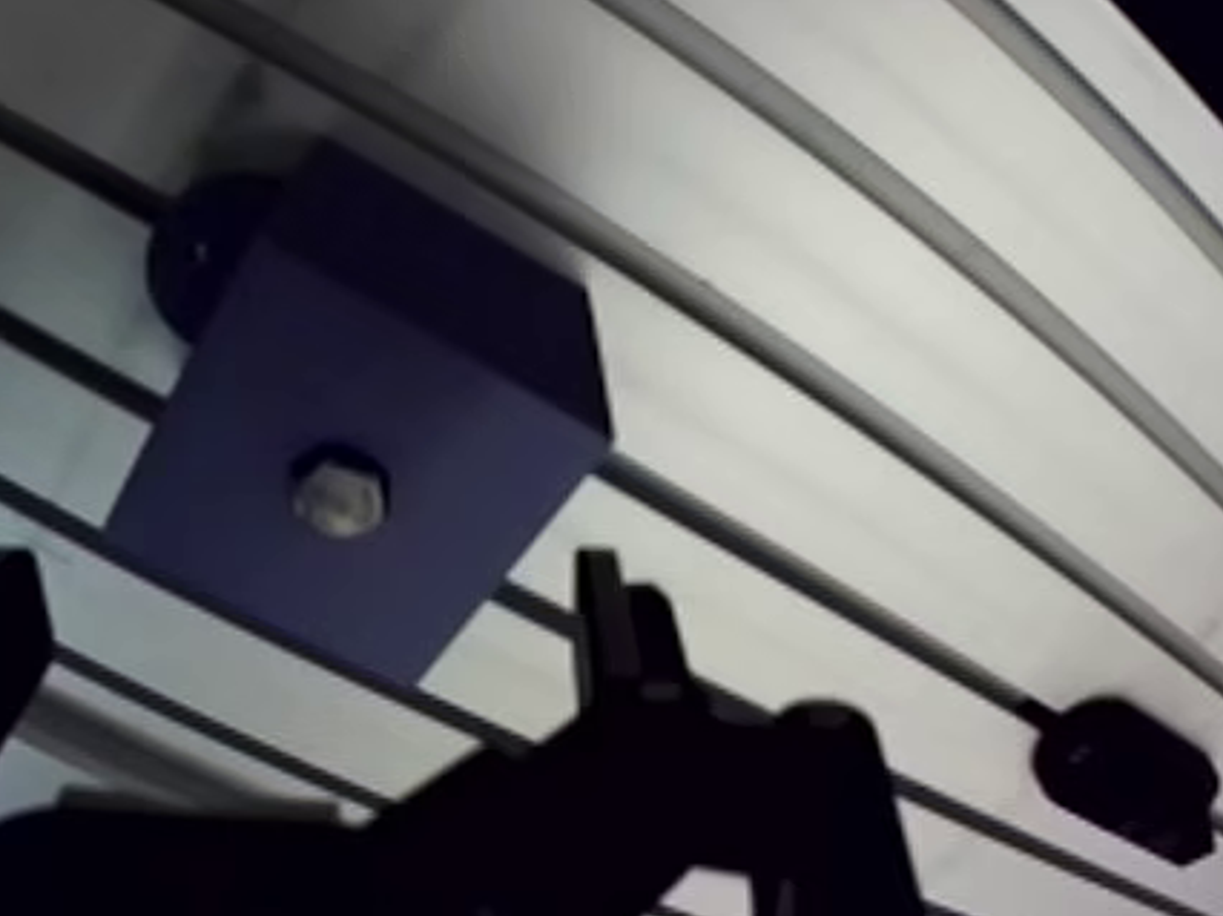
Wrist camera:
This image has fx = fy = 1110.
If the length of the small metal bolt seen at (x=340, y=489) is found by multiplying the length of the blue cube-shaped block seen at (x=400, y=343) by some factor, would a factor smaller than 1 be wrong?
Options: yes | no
no
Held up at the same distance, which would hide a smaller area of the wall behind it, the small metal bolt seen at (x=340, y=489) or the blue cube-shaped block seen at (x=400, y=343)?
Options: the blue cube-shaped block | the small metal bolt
the small metal bolt
